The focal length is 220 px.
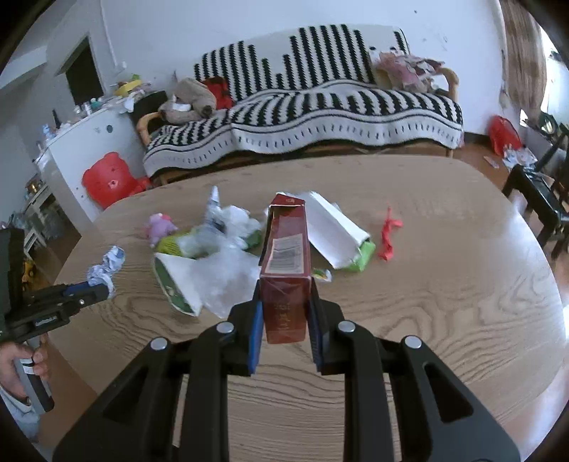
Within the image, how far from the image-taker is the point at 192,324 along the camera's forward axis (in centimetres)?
24.1

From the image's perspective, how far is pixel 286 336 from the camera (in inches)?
4.21

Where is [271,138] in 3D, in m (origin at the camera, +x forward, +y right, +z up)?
(0.857, -0.059, 0.400)

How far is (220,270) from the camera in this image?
217 millimetres

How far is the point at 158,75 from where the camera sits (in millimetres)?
1147

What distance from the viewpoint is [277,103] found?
2.858 feet

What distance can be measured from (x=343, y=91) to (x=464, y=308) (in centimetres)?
101.5

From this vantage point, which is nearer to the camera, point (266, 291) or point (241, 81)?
point (266, 291)

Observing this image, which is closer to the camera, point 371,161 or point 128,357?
point 128,357

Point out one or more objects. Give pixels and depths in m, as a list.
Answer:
- red carton (286, 263): 0.105 m

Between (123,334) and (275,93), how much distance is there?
135.4 centimetres

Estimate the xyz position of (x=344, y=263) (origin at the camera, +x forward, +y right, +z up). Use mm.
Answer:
(235, 65, -34)

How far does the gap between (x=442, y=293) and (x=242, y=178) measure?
436mm

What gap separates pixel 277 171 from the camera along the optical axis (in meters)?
0.461

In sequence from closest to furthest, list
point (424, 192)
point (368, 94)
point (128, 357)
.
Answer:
1. point (128, 357)
2. point (424, 192)
3. point (368, 94)

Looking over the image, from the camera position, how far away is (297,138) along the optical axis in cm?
84.6

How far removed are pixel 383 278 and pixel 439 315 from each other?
0.084 meters

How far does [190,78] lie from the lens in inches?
40.83
